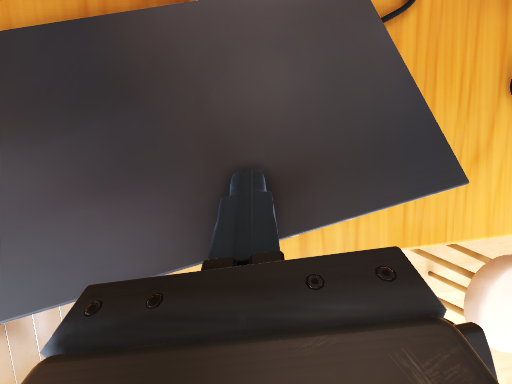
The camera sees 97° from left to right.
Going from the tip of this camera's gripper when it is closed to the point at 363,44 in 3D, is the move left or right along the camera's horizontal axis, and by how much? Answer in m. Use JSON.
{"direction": "right", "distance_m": 0.101}

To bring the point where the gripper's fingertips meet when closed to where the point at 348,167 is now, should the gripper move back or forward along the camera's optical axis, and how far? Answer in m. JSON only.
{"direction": "forward", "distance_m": 0.020}

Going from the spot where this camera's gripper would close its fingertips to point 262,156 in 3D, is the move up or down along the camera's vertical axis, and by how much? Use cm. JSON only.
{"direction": "up", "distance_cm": 2.5}

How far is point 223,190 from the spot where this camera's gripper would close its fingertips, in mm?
22

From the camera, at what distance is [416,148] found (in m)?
0.181

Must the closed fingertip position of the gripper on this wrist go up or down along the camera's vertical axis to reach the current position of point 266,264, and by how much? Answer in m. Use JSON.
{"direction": "down", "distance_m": 0.023}

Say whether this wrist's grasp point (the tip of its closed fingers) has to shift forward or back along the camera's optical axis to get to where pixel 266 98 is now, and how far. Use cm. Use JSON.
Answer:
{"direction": "forward", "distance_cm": 3.2}

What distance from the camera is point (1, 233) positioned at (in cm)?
14.8

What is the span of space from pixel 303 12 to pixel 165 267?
9.74 inches

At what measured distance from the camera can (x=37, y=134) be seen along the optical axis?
0.167 meters

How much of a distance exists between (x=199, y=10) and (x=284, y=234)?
0.693 feet

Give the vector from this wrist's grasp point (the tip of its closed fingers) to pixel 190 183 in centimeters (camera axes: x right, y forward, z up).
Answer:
(-4.3, 1.0, 0.4)

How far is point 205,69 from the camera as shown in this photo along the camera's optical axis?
0.189 meters

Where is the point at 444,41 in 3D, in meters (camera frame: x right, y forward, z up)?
(0.230, 0.278, 0.184)

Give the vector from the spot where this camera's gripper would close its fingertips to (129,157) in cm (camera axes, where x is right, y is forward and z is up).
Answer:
(-8.9, 1.2, 2.3)

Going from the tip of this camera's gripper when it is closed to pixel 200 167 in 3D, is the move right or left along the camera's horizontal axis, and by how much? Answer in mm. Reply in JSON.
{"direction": "left", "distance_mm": 37}

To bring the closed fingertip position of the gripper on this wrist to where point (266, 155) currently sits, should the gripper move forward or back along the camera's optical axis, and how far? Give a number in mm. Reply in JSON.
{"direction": "forward", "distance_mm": 18}

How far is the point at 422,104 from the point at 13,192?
31.6 cm

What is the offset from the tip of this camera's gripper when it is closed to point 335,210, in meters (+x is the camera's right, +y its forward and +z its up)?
(0.061, 0.010, -0.015)

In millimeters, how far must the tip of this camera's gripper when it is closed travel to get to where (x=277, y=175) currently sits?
27
